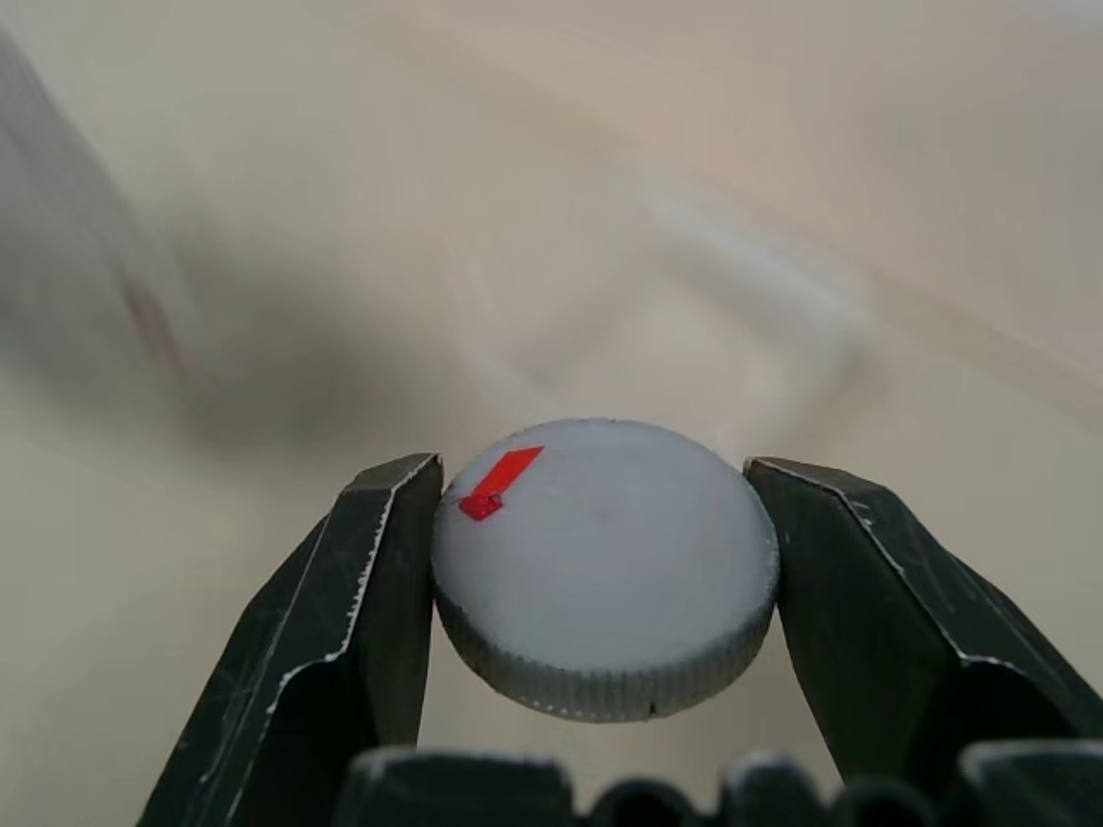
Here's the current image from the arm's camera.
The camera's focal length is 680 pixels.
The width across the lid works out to 43 mm.
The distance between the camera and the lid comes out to 83 mm.
